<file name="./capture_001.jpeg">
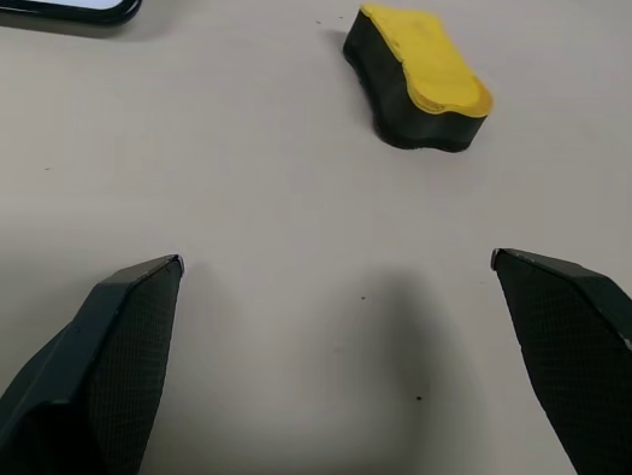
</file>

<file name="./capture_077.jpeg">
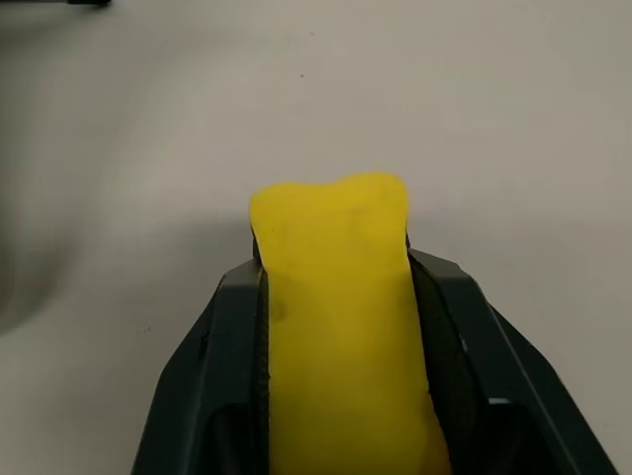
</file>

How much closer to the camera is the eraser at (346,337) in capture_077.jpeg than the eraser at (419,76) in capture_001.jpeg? 6.4 cm
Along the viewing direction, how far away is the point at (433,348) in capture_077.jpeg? 7.8 cm
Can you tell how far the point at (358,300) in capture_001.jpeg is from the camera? 11.9 cm
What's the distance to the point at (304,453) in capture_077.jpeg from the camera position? 7.4 cm
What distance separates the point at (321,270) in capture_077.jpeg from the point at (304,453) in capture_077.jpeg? 3.2 cm
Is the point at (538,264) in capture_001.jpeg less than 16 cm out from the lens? Yep
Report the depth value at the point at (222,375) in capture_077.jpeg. 6.3 cm
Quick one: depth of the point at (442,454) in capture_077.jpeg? 7.2 cm
